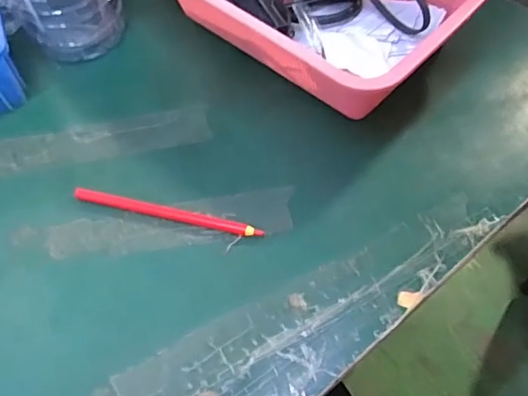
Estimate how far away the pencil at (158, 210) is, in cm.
43.7
